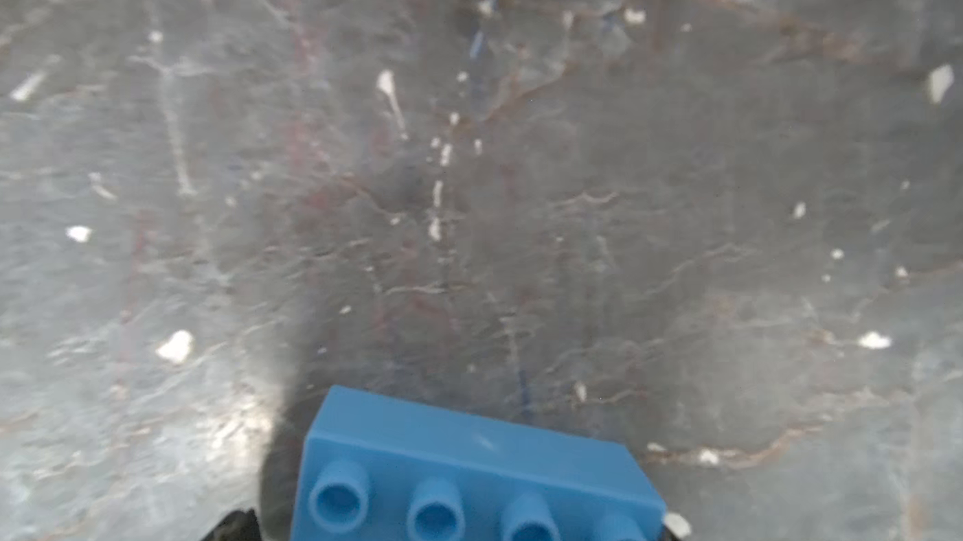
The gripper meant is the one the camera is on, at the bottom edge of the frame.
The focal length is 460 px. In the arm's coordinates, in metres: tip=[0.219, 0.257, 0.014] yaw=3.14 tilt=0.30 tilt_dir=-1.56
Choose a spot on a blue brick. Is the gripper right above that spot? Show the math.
Blue brick: at (473, 524)
Going straight down, the gripper lands at: (449, 532)
Offset right in the picture ≈ 0.004 m
Offset up in the picture ≈ 0.013 m
Picture right, in the arm's axes = (cos(yaw), sin(yaw)) = (cos(3.14), sin(3.14)) = (-1.000, 0.002)
Picture up, in the arm's axes = (-sin(yaw), cos(yaw)) = (-0.002, -1.000)
Move = offset right · picture right + offset up · picture up = 0.004 · (-1.000, 0.002) + 0.013 · (-0.002, -1.000) = (-0.004, -0.013) m
New position = tip + move = (0.219, 0.257) + (-0.004, -0.013) = (0.215, 0.244) m
Distance to move = √((-0.004)² + (-0.013)²) = 0.014 m
Lined up (within 0.02 m)? 0.014 < 0.02, so yes
